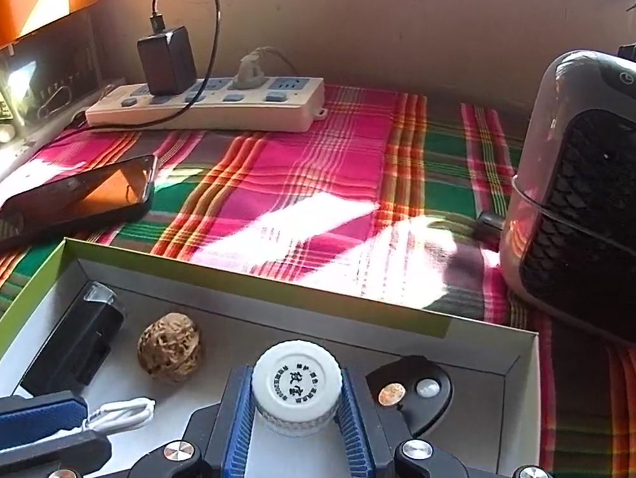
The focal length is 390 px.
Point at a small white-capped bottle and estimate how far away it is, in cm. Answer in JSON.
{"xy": [297, 382], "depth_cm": 10.9}
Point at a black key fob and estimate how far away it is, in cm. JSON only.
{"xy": [413, 392], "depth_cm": 13.6}
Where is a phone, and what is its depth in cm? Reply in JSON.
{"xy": [73, 201], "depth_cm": 26.2}
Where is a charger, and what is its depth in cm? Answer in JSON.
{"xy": [166, 61], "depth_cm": 31.7}
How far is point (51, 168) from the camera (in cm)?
33.2
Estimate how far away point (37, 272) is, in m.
0.176
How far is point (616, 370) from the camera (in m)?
0.148
